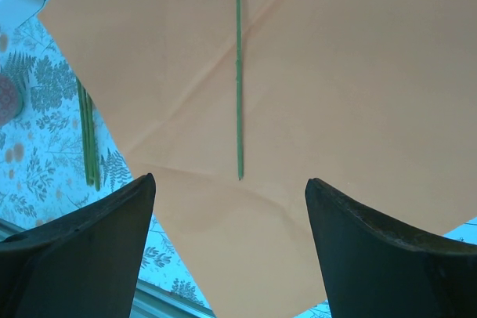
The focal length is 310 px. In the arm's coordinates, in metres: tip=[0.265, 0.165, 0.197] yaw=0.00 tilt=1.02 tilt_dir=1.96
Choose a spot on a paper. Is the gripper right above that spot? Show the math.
Paper: at (348, 90)
Going straight down, the gripper lands at: (328, 169)
Error right in the picture ≈ 0.021 m
Error up in the picture ≈ 0.077 m
Picture right, in the arm's axes = (cos(yaw), sin(yaw)) = (cos(0.00), sin(0.00)) = (1.000, 0.000)
Picture up, in the arm's axes = (-sin(yaw), cos(yaw)) = (0.000, 1.000)
Move = error right * picture right + error up * picture up = 0.021 * (1.000, 0.000) + 0.077 * (0.000, 1.000) = (0.021, 0.077) m
New position = tip + move = (0.265, 0.165) + (0.021, 0.077) = (0.286, 0.242) m
Distance to move = sqrt(0.021^2 + 0.077^2) = 0.080 m
Lined up (within 0.02 m)? 0.080 >= 0.02, so no
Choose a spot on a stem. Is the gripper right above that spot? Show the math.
Stem: at (238, 66)
Going straight down, the gripper lands at: (328, 169)
Error right in the picture ≈ -0.099 m
Error up in the picture ≈ 0.116 m
Picture right, in the arm's axes = (cos(yaw), sin(yaw)) = (cos(0.00), sin(0.00)) = (1.000, 0.000)
Picture up, in the arm's axes = (-sin(yaw), cos(yaw)) = (0.000, 1.000)
Move = error right * picture right + error up * picture up = -0.099 * (1.000, 0.000) + 0.116 * (0.000, 1.000) = (-0.099, 0.116) m
New position = tip + move = (0.265, 0.165) + (-0.099, 0.116) = (0.166, 0.281) m
Distance to move = sqrt((-0.099)^2 + 0.116^2) = 0.153 m
Lined up (within 0.02 m)? 0.153 >= 0.02, so no
